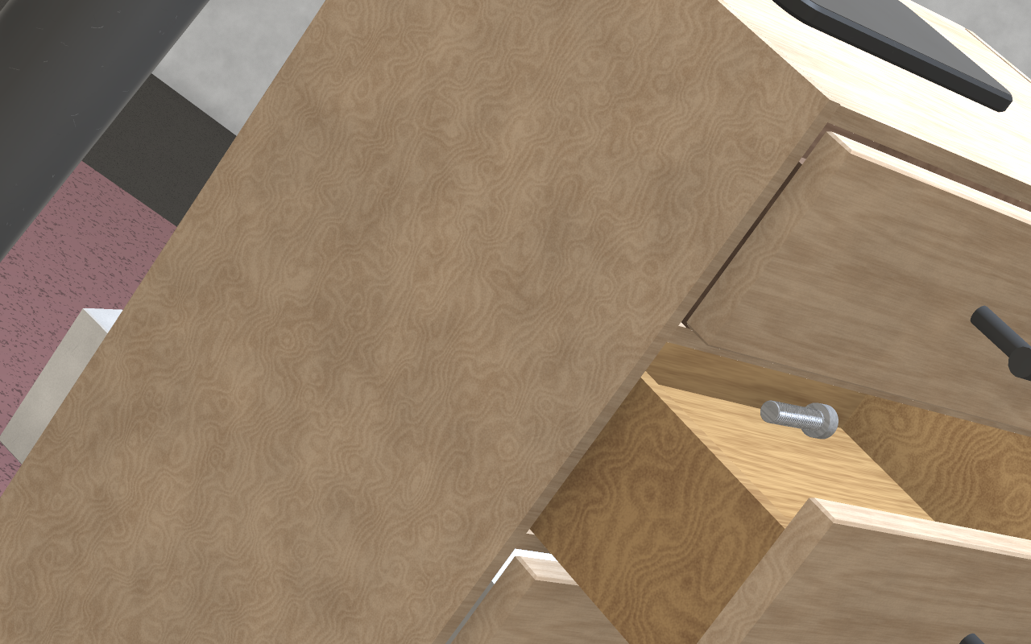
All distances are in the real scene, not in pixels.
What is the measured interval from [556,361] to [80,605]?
23.5 centimetres

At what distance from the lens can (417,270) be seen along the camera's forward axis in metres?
0.91

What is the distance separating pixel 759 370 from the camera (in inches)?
44.46

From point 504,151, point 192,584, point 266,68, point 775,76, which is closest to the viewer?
point 775,76

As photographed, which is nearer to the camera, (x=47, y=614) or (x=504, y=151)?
(x=504, y=151)

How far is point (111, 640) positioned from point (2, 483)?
1.118ft

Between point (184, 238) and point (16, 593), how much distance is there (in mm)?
155

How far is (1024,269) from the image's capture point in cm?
92.9

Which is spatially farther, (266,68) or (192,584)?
(266,68)

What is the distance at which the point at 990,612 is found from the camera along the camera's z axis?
2.982 feet

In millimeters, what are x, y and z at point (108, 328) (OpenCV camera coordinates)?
(-202, 3, 1303)

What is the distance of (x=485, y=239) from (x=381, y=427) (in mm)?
76

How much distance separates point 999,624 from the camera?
92.0 cm

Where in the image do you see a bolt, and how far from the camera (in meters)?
(802, 418), 1.139 meters

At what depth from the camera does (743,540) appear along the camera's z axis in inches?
32.40

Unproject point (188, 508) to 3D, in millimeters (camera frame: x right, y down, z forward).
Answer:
(-119, 68, 960)

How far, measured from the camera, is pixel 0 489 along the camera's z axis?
129.0cm

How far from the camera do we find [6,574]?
1.02m
